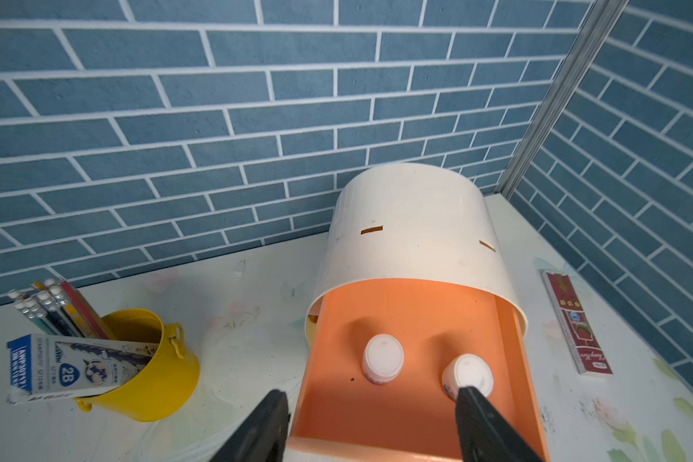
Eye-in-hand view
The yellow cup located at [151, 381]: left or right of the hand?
Left
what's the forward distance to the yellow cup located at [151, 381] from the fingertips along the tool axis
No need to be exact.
Approximately 14 centimeters
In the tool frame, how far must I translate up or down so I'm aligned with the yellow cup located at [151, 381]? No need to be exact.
Down by 18 centimeters
